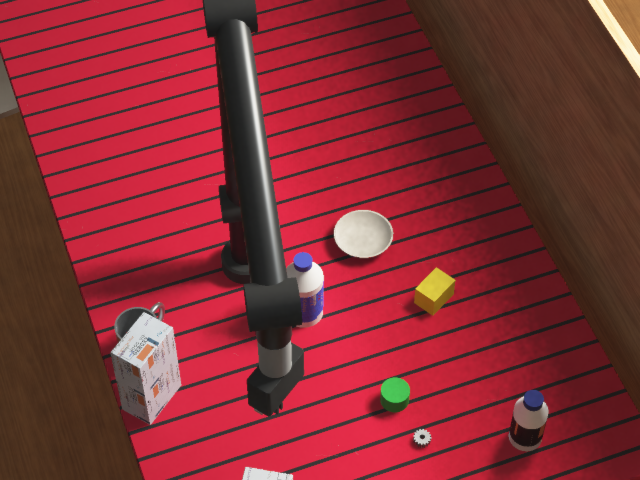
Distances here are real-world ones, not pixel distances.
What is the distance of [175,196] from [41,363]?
769mm

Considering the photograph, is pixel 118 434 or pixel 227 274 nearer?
pixel 227 274

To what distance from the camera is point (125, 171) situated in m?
2.689

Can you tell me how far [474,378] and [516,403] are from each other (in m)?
0.138

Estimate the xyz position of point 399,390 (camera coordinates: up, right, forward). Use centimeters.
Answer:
(-23.8, 12.6, 238.6)

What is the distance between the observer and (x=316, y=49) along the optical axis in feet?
9.400

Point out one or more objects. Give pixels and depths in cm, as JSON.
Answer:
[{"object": "box", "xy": [146, 368], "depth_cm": 226.8}, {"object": "bottle", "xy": [308, 287], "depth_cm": 240.8}]

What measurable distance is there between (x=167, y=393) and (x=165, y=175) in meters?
0.465

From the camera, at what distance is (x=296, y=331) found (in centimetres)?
248.9

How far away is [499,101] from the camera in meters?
2.760

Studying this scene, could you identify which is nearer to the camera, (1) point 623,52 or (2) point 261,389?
(2) point 261,389

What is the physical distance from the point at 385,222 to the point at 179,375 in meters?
0.460

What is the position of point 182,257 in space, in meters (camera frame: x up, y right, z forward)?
(-0.030, -0.235, 2.578)

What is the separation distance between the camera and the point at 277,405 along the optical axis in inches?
82.39

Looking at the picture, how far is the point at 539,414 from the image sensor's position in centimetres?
228.5

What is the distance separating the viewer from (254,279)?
76.72 inches

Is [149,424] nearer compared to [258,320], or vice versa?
[258,320]

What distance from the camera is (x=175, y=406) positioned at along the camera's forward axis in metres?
2.405
